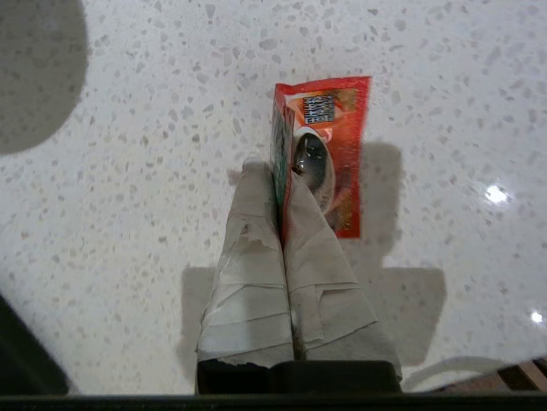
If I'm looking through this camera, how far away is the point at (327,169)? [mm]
around 136 mm
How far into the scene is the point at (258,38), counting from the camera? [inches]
around 5 in
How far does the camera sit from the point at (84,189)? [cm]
around 14 cm
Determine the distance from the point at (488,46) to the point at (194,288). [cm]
around 14 cm
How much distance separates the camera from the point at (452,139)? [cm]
around 13 cm
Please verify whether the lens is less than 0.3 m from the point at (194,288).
yep
